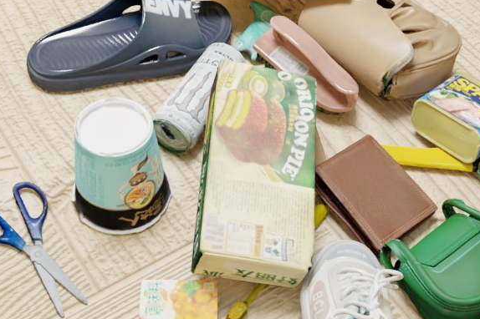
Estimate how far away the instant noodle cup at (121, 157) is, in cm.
80.9
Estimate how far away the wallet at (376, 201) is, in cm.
85.7
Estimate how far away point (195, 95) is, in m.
0.887
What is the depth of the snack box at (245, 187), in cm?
81.5
